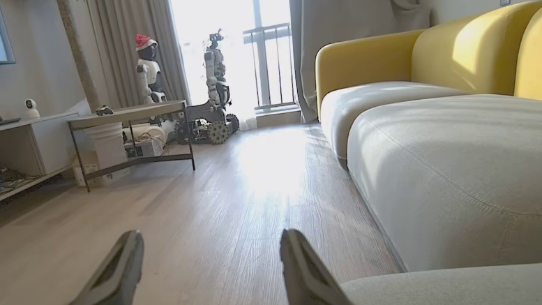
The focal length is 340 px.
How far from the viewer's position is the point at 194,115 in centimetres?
325.3

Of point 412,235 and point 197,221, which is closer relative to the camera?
point 412,235

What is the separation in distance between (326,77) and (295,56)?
34.18 inches

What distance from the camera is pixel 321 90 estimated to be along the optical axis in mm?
2848

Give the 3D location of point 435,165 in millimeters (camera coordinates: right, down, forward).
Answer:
(310, 29, 730)

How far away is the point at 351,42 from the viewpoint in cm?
272.1

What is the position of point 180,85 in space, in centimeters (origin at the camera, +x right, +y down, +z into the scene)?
(-93.9, -69.2, 356.9)

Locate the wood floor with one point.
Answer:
(217, 165)

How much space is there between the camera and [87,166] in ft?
6.923

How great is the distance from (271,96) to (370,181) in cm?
289.3

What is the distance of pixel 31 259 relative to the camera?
3.978 ft

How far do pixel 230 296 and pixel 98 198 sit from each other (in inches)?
54.00

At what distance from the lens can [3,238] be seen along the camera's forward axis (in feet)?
4.762

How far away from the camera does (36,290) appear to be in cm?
98.9

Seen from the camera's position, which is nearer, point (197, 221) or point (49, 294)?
point (49, 294)

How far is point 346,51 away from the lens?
2.725m

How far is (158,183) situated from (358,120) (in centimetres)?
125.1

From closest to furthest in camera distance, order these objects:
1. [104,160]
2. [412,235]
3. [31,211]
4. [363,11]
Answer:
[412,235] → [31,211] → [104,160] → [363,11]
